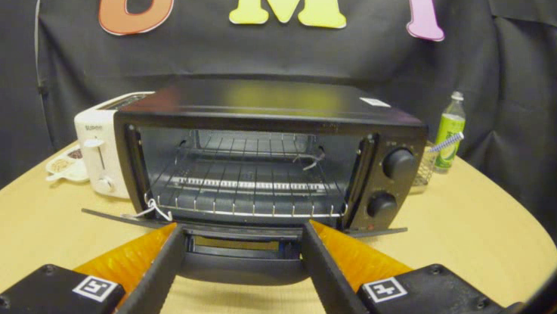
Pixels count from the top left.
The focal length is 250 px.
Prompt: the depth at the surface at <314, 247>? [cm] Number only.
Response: 12.6

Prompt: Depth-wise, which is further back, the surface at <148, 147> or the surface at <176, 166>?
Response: surface at <176, 166>

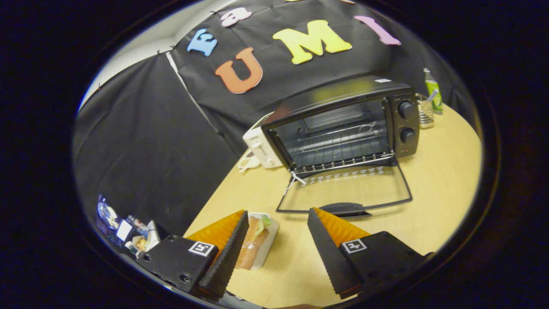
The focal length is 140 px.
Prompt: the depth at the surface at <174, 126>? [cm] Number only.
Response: 72.9

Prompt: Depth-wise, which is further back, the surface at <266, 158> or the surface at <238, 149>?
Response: surface at <238, 149>

